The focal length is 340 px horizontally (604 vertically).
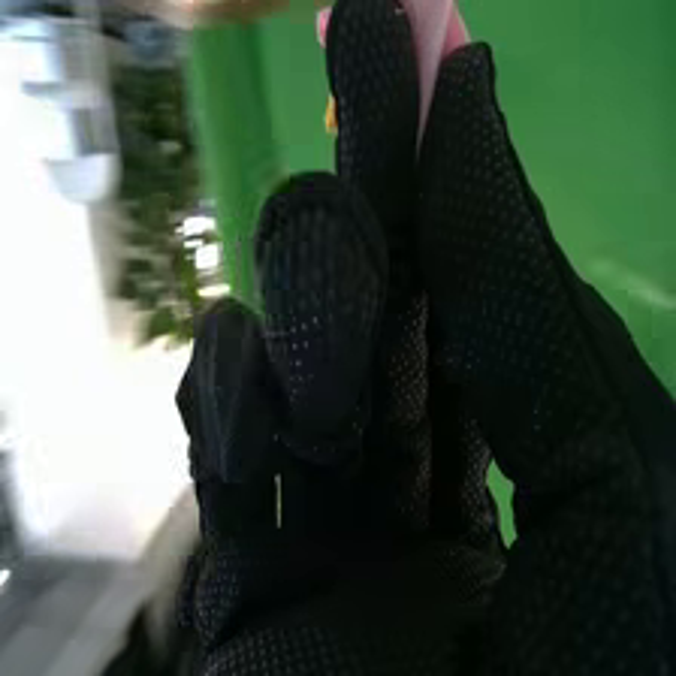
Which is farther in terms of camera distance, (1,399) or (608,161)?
(1,399)

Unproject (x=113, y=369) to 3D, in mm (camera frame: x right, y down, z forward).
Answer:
(-1734, 147, 2573)

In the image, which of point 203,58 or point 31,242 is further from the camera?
point 31,242

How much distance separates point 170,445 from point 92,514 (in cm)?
63.7

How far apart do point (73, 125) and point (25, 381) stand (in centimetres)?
123.0

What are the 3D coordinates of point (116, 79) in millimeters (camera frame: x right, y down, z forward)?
(-1661, -1061, 2493)

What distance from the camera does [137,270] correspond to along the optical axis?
9.070ft

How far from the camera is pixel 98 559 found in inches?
110.62

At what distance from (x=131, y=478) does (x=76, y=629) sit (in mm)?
709

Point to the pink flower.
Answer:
(436,34)

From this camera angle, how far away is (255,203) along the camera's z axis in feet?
4.032

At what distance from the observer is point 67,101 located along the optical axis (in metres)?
2.231

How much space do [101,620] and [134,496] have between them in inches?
21.13

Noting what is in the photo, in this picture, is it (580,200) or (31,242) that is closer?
(580,200)

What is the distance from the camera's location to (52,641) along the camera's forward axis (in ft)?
8.330

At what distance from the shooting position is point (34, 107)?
7.363 ft

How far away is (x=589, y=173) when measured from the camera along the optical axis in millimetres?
1010

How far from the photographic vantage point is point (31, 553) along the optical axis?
2872 mm
